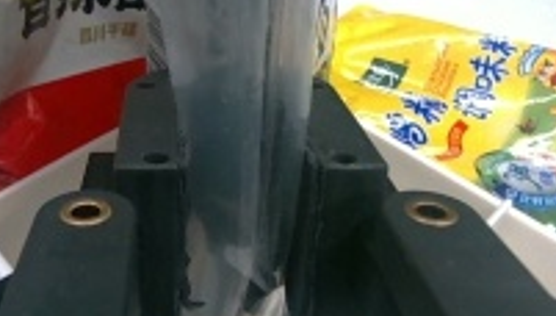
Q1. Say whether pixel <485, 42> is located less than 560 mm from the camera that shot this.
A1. yes

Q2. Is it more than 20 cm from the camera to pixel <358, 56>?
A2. yes

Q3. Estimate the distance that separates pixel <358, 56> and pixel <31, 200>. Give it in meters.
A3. 0.213 m

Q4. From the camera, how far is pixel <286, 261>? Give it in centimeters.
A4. 9.6 cm

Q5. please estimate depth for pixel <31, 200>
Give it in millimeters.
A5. 175 mm

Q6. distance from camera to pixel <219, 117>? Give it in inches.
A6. 3.4 in

